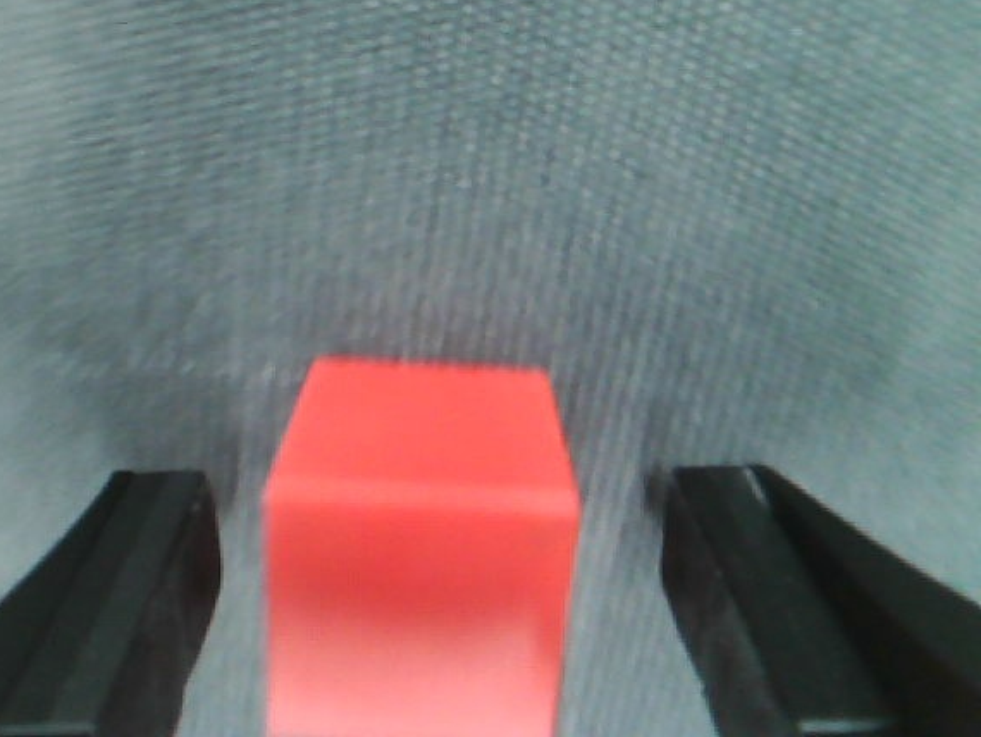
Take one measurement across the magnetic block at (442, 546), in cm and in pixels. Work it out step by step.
Physical size ≈ 3.3 cm
Edge pixels: (265, 546), (575, 546)
Size in pixels = 575 − 265 = 310 px
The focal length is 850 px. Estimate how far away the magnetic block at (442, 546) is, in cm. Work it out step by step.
Depth = focal length × physical size ÷ size in pixels = 850 × 3.3 ÷ 310 = 9.0 cm
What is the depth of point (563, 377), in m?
0.111
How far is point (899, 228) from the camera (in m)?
0.104
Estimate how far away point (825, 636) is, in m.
0.080
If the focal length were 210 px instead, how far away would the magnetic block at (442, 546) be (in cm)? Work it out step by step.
Depth = focal length × physical size ÷ size in pixels = 210 × 3.3 ÷ 310 = 2.2 cm
